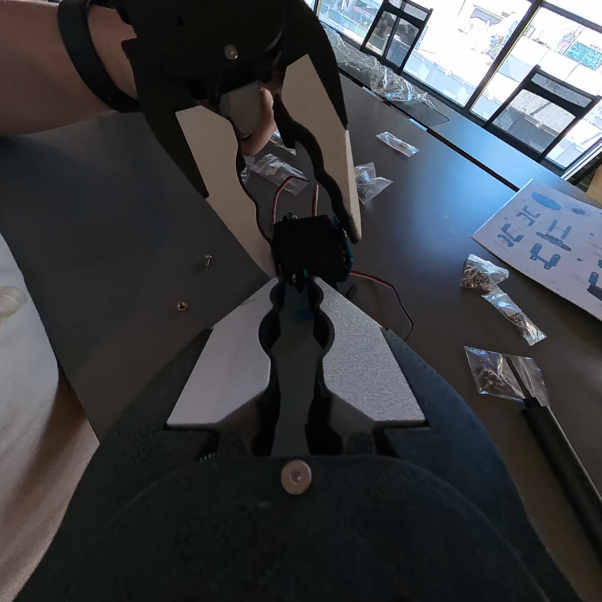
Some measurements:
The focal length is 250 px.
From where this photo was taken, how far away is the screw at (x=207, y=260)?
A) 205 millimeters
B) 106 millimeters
A
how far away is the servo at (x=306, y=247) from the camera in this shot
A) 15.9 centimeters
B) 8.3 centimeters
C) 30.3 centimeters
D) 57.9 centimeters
A
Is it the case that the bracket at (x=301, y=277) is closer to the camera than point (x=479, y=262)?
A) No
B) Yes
B
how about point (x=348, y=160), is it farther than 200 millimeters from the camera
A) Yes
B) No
B
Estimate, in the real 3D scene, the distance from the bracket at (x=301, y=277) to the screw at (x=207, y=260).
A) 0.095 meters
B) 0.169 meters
A
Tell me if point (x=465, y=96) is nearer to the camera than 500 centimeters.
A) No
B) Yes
B
